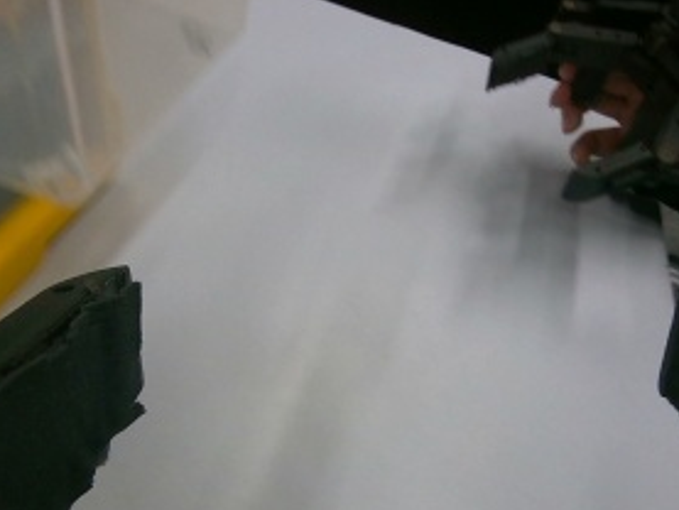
the spot at pixel <170, 216> z distance from camera (cm)	30
the spot at pixel <96, 327> depth value (cm)	8
nearest to cam (the spot at pixel <322, 50>|the spot at pixel <609, 506>)	spot at pixel <609, 506>
closer one (the spot at pixel <241, 376>, the spot at pixel <501, 207>)	spot at pixel <241, 376>
measured depth of the spot at pixel <614, 476> (cm)	25
